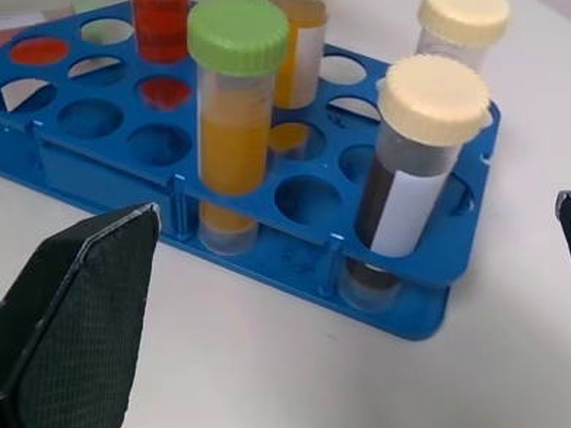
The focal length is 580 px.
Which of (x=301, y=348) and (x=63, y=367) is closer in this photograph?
(x=63, y=367)

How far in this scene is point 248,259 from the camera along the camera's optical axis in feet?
0.863

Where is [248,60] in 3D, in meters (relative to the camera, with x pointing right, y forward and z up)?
(-0.012, 0.186, 0.050)

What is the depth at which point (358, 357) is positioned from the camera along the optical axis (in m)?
0.241

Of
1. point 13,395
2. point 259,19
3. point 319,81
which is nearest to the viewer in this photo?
point 13,395

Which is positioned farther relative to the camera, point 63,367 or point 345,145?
point 345,145

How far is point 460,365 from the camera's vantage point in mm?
241

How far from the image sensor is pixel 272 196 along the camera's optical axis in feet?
0.780

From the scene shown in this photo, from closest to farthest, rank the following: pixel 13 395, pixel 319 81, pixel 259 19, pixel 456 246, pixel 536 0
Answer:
pixel 13 395, pixel 259 19, pixel 456 246, pixel 319 81, pixel 536 0

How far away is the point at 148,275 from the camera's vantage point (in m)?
0.099

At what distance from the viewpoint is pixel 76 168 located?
0.843 feet

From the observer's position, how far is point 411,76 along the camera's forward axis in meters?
0.181

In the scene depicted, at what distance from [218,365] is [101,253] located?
164 millimetres

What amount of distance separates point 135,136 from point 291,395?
12.8 centimetres

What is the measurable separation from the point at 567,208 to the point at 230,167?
14.7cm

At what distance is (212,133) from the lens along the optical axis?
8.42 inches

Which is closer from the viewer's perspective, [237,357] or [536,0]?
[237,357]

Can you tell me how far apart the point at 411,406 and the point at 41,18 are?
297 millimetres

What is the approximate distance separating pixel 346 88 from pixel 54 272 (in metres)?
0.243

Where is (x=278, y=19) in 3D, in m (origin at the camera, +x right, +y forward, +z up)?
(-0.002, 0.194, 0.066)

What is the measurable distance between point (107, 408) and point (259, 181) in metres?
0.164

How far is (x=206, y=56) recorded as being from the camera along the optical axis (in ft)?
0.613

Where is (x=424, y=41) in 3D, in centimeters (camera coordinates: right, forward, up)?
(5.5, 22.2, 6.8)
